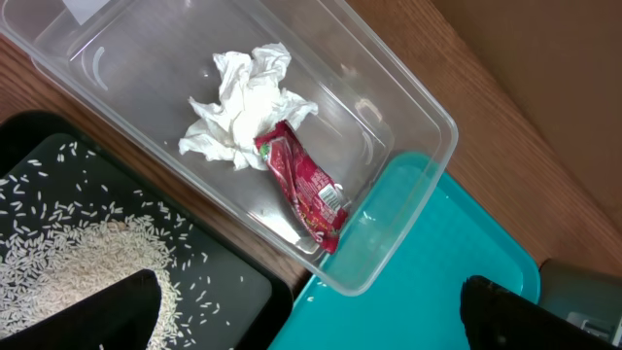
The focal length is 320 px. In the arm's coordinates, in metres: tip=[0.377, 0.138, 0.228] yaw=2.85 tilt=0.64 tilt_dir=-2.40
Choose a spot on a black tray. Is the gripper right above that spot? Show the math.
Black tray: at (254, 299)
Where the gripper would land: (225, 227)
Gap right in the picture ≈ 0.030 m
Gap up in the picture ≈ -0.072 m
Picture right, in the arm's axes = (cos(yaw), sin(yaw)) = (cos(2.85), sin(2.85)) = (-0.958, 0.287)
Picture up, in the arm's axes = (-sin(yaw), cos(yaw)) = (-0.287, -0.958)
Move = gap right · picture right + gap up · picture up = 0.030 · (-0.958, 0.287) + (-0.072) · (-0.287, -0.958) = (-0.008, 0.078) m
Target = tip + move = (0.377, 0.138) + (-0.008, 0.078) = (0.369, 0.216) m
Length of the move = √((-0.008)² + 0.078²) = 0.078 m
Lined up (within 0.02 m)? 0.078 ≥ 0.02, so no
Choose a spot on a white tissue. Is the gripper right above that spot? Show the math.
White tissue: at (256, 105)
Where the gripper would land: (225, 227)
Gap right in the picture ≈ 0.016 m
Gap up in the picture ≈ 0.110 m
Picture right, in the arm's axes = (cos(yaw), sin(yaw)) = (cos(2.85), sin(2.85)) = (-0.958, 0.287)
Picture up, in the arm's axes = (-sin(yaw), cos(yaw)) = (-0.287, -0.958)
Move = gap right · picture right + gap up · picture up = 0.016 · (-0.958, 0.287) + 0.110 · (-0.287, -0.958) = (-0.047, -0.101) m
Target = tip + move = (0.377, 0.138) + (-0.047, -0.101) = (0.330, 0.037) m
Length of the move = √((-0.047)² + (-0.101)²) = 0.111 m
Lined up (within 0.02 m)? 0.111 ≥ 0.02, so no
